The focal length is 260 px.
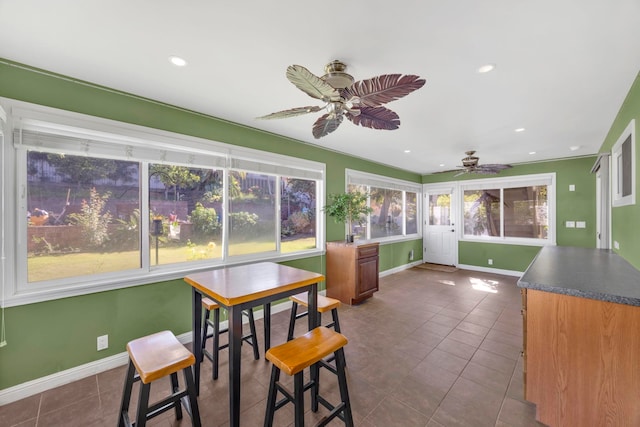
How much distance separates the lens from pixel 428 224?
270 inches

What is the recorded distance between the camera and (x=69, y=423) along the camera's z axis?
1669 millimetres

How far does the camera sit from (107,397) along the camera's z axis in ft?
6.27

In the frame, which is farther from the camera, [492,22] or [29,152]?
[29,152]

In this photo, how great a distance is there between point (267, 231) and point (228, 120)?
1.49 metres

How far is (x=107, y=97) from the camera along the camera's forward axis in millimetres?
2262

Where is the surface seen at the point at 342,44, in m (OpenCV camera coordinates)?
(0.15, -1.09, 1.65)

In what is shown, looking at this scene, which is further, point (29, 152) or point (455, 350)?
point (455, 350)

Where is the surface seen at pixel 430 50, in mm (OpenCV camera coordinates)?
(739, -1091, 1708)

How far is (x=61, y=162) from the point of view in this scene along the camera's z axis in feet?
7.05

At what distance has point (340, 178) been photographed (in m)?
4.52

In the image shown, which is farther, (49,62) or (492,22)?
(49,62)

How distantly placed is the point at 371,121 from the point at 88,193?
2.54 meters

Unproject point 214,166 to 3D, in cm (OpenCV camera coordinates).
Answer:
(-122, -54, 296)

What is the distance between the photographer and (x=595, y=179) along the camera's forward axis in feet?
15.2

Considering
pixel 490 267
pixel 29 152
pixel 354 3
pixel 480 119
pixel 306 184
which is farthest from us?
pixel 490 267

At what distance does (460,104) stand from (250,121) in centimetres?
228

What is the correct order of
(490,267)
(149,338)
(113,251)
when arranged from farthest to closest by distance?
(490,267) → (113,251) → (149,338)

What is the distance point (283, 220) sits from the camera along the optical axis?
378cm

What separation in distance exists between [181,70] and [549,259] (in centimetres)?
365

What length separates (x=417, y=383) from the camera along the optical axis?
81.4 inches

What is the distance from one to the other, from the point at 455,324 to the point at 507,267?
347 cm

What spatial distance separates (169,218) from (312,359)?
217 cm
